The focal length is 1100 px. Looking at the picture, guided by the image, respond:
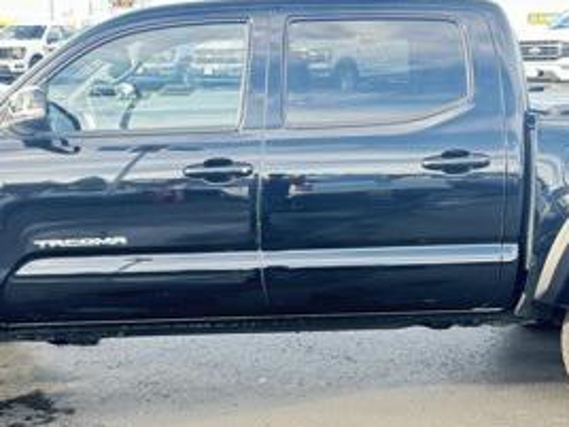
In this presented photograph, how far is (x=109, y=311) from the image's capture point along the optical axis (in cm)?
458

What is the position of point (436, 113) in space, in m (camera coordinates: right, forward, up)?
(0.63, 4.58, 0.42)

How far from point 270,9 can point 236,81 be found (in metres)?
0.35

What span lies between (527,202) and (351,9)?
110 centimetres

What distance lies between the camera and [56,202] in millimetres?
4442

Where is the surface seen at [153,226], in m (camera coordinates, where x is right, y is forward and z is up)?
(-0.53, 4.47, -0.05)

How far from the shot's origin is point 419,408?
16.4ft

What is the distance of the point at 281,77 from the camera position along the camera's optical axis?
180 inches

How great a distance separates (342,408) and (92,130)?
5.58 ft

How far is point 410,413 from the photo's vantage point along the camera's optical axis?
493cm

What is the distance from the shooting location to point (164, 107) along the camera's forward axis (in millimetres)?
4560

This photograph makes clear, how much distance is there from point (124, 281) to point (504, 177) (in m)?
1.62

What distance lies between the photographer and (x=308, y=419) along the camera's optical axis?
4888 mm

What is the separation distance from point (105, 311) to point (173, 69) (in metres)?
1.05

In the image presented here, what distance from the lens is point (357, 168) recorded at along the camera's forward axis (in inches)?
176

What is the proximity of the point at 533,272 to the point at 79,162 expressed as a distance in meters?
1.94

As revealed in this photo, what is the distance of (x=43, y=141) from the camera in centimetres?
445

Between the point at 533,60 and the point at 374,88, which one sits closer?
the point at 374,88

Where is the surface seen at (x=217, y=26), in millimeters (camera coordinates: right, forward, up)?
(-280, 4624, 784)

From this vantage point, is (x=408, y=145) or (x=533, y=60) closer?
(x=408, y=145)

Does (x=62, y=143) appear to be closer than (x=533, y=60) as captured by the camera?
Yes
